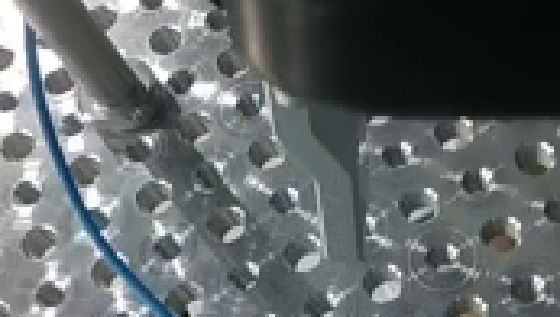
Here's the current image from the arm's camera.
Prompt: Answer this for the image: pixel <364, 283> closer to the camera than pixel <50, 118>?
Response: Yes.

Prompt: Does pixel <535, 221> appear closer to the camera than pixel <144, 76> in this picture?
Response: Yes.

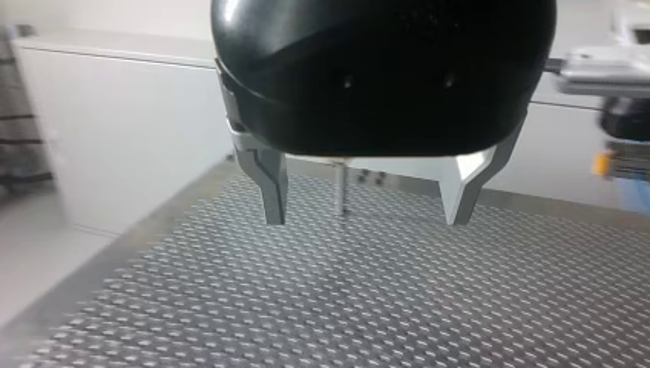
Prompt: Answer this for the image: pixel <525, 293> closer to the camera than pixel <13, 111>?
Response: Yes.

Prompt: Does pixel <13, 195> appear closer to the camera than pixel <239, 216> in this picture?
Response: No.

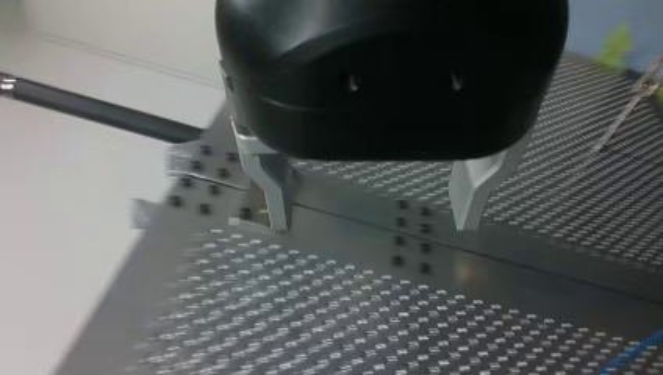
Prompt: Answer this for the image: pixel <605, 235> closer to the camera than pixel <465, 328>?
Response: No.

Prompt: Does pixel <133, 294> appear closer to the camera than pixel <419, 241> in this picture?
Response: Yes.

